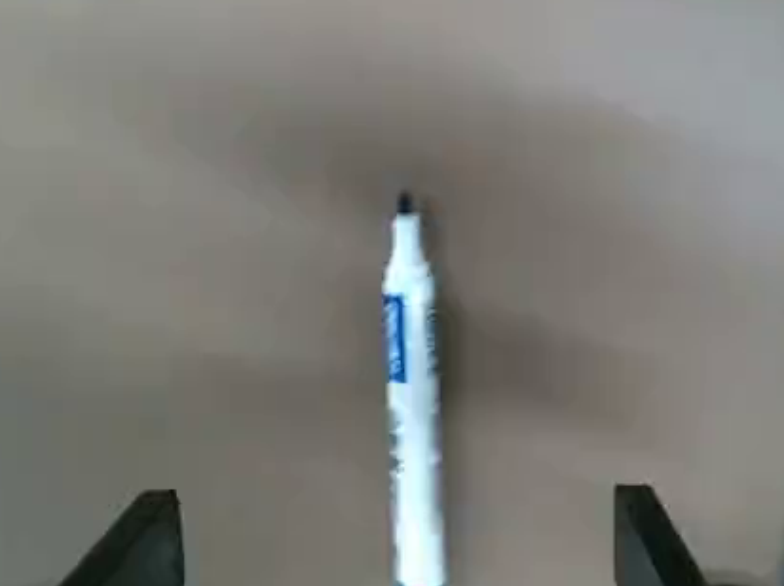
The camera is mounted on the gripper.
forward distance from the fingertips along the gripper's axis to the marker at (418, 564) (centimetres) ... 7.7
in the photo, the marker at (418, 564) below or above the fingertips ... below
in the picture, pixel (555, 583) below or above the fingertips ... below
